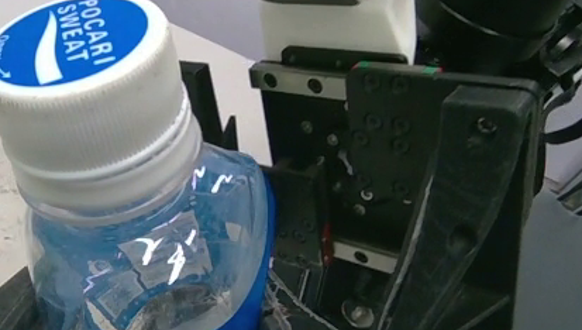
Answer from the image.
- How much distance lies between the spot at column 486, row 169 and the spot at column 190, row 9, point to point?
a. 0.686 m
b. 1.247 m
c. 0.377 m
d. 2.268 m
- a
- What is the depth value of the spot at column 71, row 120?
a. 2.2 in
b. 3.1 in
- b
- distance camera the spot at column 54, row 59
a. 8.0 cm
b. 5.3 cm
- a
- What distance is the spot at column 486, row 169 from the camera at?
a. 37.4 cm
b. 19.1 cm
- b
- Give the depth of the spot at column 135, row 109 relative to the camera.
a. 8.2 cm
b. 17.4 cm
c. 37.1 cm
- a
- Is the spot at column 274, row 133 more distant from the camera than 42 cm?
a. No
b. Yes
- a
